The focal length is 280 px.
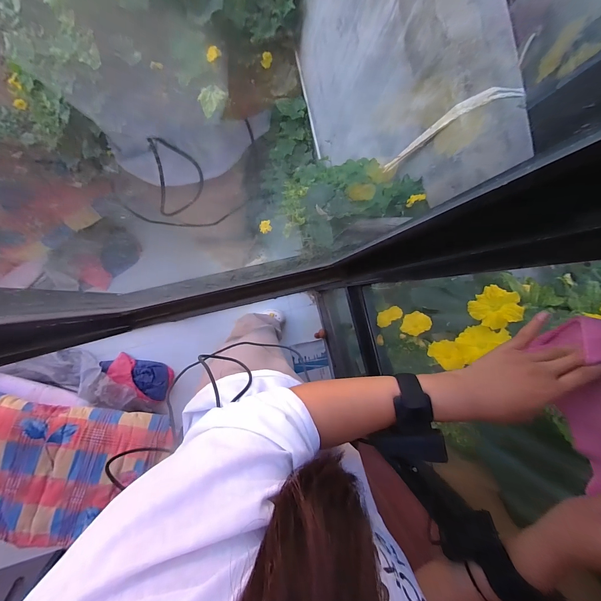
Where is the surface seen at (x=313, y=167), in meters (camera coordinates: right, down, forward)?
(0.116, -1.158, 2.444)

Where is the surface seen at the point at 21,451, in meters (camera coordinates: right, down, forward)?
(-1.033, 0.557, 1.041)

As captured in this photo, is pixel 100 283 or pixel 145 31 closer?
pixel 100 283

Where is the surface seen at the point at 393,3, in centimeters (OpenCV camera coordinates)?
(40.2, -128.9, 122.3)

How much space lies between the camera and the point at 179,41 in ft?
6.894

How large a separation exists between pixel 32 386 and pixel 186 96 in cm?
232.4

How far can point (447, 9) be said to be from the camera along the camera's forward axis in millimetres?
996

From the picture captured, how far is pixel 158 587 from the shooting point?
12.7cm

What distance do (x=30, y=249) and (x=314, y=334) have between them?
4.299ft

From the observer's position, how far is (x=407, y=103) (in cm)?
129.0

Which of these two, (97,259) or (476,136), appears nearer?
(476,136)

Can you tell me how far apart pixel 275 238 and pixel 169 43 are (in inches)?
64.79

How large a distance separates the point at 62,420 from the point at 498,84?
198.9 centimetres

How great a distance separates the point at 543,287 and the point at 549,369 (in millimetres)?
1058

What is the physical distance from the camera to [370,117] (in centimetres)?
169.3

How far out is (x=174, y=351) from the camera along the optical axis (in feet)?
4.897

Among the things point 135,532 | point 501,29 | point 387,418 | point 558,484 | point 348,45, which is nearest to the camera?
point 135,532

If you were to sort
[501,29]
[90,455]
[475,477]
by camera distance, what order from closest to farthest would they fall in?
[475,477] → [501,29] → [90,455]

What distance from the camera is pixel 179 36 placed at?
208.1 cm

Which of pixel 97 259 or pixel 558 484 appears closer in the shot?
pixel 558 484

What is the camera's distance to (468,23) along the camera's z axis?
3.122 feet

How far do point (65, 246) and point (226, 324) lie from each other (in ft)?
2.563

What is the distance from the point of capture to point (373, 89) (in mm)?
1569
